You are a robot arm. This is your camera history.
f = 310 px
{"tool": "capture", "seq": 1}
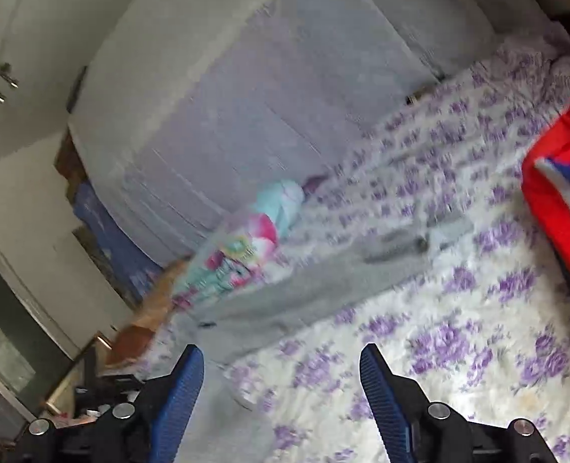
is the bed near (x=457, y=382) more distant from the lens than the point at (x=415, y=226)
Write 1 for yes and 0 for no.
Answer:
0
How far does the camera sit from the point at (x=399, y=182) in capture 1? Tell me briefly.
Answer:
About 68.5 cm.
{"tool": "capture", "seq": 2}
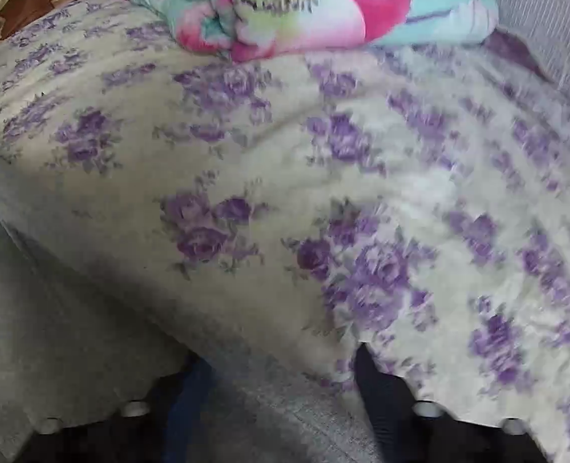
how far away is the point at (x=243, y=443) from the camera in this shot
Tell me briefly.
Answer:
It's 10.4 cm away.
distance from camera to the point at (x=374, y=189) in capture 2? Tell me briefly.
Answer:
17.9 cm.
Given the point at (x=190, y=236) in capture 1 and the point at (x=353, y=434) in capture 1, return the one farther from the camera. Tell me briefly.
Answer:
That would be the point at (x=190, y=236) in capture 1.
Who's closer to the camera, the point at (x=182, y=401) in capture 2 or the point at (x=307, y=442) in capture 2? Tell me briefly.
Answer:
The point at (x=182, y=401) in capture 2 is closer.
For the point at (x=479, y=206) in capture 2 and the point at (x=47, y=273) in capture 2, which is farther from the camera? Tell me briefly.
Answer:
the point at (x=479, y=206) in capture 2
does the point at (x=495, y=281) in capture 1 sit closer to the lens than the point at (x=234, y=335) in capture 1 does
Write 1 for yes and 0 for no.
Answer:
1
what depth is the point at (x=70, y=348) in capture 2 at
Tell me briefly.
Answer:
11.0 cm, roughly.
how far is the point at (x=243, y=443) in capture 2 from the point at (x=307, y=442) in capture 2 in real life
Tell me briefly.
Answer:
Around 2.7 cm, point to point.
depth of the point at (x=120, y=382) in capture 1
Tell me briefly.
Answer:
About 44.8 cm.
